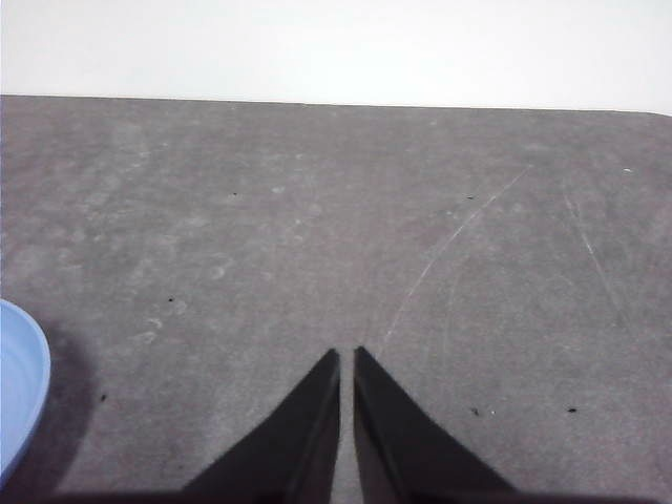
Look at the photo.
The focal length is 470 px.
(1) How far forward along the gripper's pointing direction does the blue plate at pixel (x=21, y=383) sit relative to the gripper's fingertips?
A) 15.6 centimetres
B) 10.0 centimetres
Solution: B) 10.0 centimetres
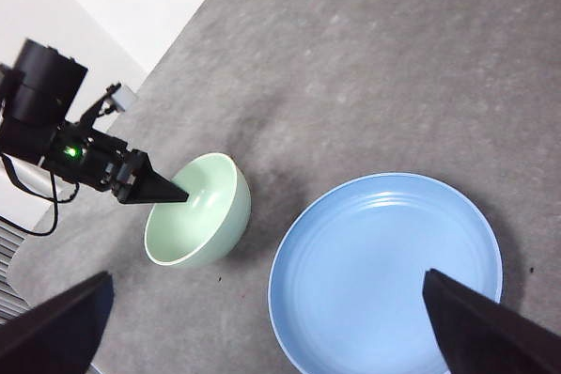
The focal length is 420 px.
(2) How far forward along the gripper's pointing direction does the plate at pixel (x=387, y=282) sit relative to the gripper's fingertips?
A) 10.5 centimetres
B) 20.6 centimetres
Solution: B) 20.6 centimetres
